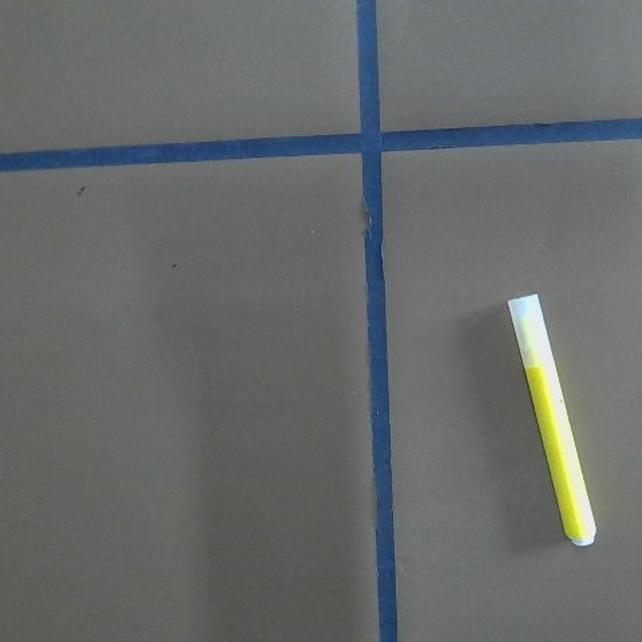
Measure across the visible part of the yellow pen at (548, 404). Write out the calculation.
Actual size ≈ 13.5 cm
Edges: (522, 297), (584, 545)
Apparent size = √((584 - 522)² + (545 - 297)²) = 256 px
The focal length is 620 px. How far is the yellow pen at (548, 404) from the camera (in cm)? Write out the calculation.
Depth = focal length × actual size / apparent size = 620 × 13.5 / 256 = 32.7 cm
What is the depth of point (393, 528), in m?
0.34
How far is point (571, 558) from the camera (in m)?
0.33
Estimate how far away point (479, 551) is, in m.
0.34
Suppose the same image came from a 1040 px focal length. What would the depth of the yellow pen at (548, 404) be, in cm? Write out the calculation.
Depth = focal length × actual size / apparent size = 1040 × 13.5 / 256 = 54.8 cm
